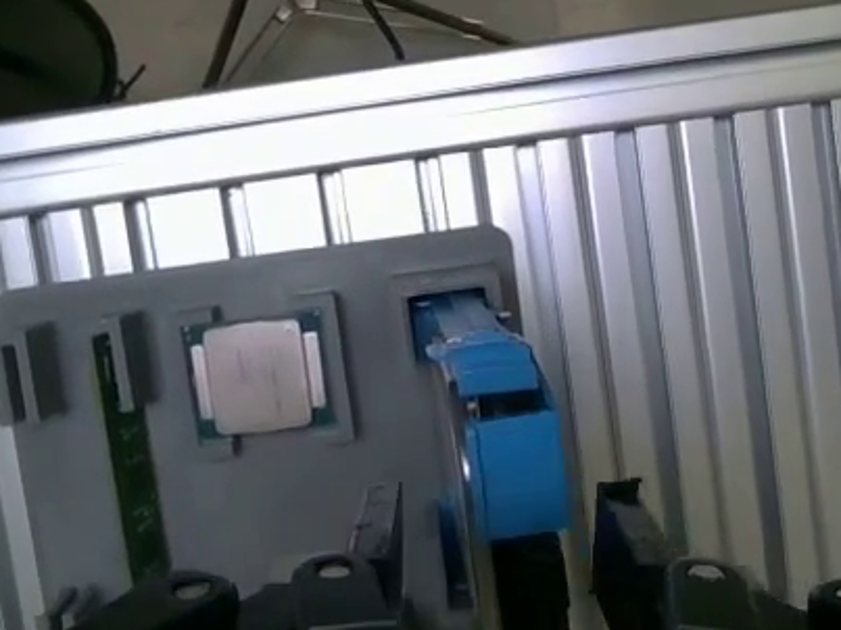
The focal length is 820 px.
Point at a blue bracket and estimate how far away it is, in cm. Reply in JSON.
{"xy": [516, 434], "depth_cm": 17.2}
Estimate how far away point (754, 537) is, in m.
0.34
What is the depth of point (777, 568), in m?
0.34
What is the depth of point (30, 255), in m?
0.33
